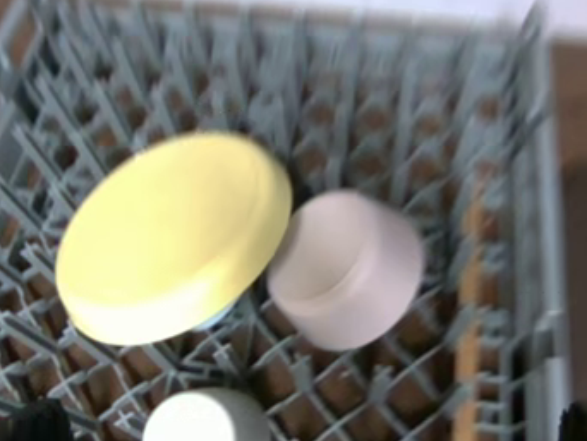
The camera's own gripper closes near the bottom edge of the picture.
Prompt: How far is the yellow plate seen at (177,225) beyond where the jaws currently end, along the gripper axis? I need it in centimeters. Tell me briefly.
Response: Approximately 27.0 centimetres.

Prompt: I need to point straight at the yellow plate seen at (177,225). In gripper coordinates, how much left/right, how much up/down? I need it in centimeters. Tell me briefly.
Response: Go 8.7 centimetres to the left and 8.7 centimetres down.

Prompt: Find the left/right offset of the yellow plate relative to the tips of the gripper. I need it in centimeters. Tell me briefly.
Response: Best guess: 8.7 centimetres to the left.

